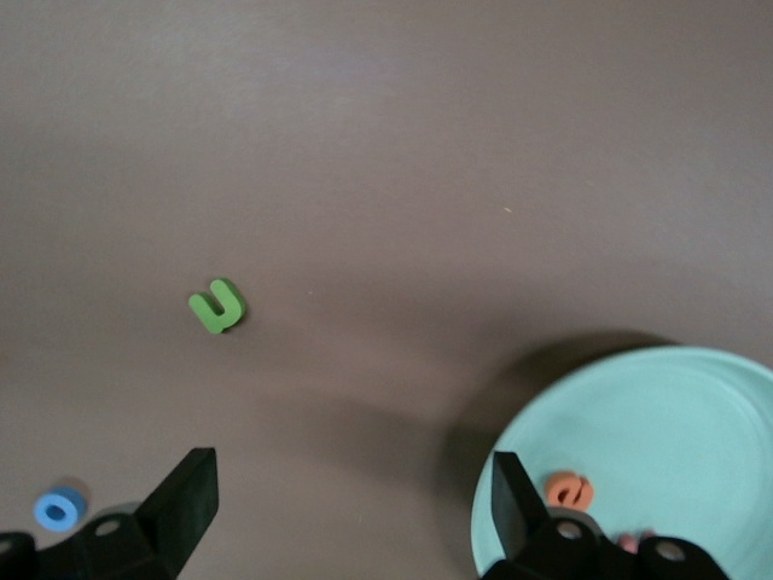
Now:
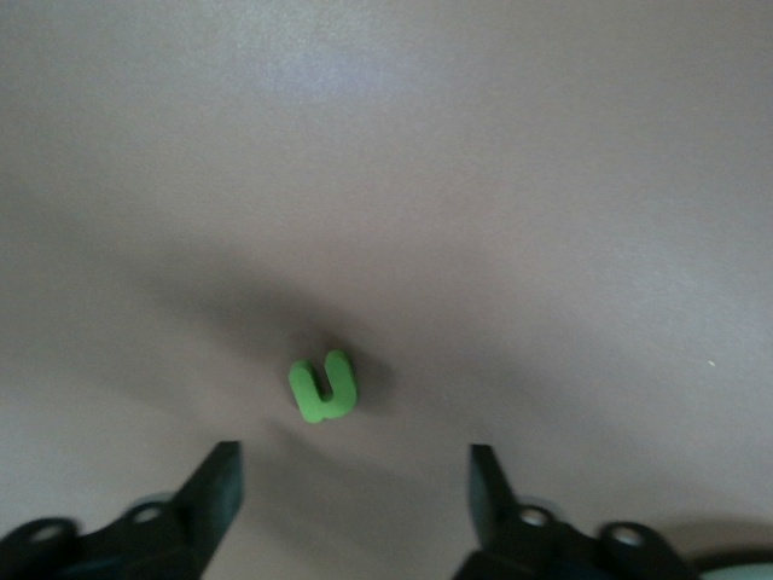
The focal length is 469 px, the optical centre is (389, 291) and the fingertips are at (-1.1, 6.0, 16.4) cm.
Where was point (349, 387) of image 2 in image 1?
[234, 302]
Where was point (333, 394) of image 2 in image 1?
[224, 308]
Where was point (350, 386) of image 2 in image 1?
[235, 301]
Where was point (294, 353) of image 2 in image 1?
[190, 289]
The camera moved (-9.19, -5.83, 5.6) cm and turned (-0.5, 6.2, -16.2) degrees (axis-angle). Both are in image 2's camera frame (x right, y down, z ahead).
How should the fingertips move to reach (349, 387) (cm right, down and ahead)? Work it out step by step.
Match in image 1: (234, 302)
Lens distortion: small
Corrected for the turn = (234, 302) rotated by (0.5, -6.2, 16.2) degrees = (180, 245)
Shift in x = 180 − 349 = -169 px
Pixels from centre = 180 − 389 = -209 px
Depth = (focal length × move right − pixels from centre × move ahead) ÷ shift = (469 × (-9.19) − (-209) × 5.6) ÷ (-169) = (-4310.11 − (-1170.4)) ÷ (-169) = -3139.71 ÷ (-169) = 18.6 cm
Right of the camera = (x − centre x) × depth ÷ focal length = (349 − 389) × 18.6 ÷ 469 = -1.6 cm
Down from the camera = (y − centre y) × depth ÷ focal length = (387 − 291) × 18.6 ÷ 469 = 3.8 cm
From the fingertips = (right, down, depth) − fingertips = (-1.6, 3.8, 18.6) − (-1.1, 6.0, 16.4) = (-0.5, -2.2, 2.2) cm
Between the fingers? no
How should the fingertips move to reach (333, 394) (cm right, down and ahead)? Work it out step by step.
Match in image 1: (224, 308)
Lens distortion: small
Corrected for the turn = (224, 308) rotated by (0.5, -6.2, 16.2) degrees = (168, 248)
Shift in x = 168 − 333 = -165 px
Pixels from centre = 168 − 389 = -221 px
Depth = (focal length × move right − pixels from centre × move ahead) ÷ shift = (469 × (-9.19) − (-221) × 5.6) ÷ (-165) = (-4310.11 − (-1237.6)) ÷ (-165) = -3072.51 ÷ (-165) = 18.6 cm
Right of the camera = (x − centre x) × depth ÷ focal length = (333 − 389) × 18.6 ÷ 469 = -2.2 cm
Down from the camera = (y − centre y) × depth ÷ focal length = (394 − 291) × 18.6 ÷ 469 = 4.1 cm
From the fingertips = (right, down, depth) − fingertips = (-2.2, 4.1, 18.6) − (-1.1, 6.0, 16.4) = (-1.1, -1.9, 2.2) cm
Between the fingers? no
